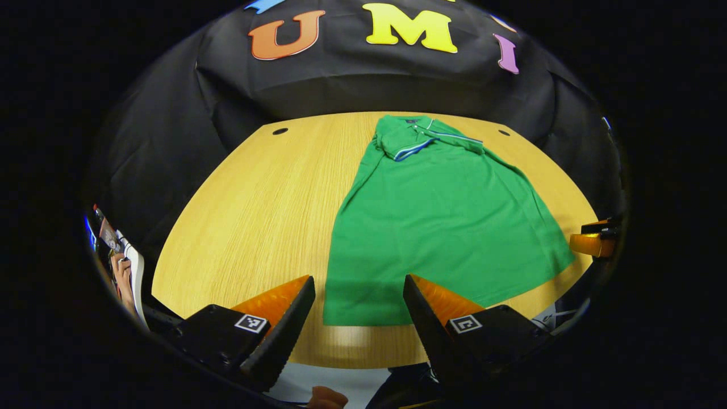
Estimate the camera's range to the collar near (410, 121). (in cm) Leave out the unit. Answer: 46.7
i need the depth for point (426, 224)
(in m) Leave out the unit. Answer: 0.212
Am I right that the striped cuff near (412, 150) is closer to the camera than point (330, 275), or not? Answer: no
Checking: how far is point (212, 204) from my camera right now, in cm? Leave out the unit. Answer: 26.3
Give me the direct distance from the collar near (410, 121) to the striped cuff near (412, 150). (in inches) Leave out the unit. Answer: 8.9
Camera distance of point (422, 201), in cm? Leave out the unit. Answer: 23.8
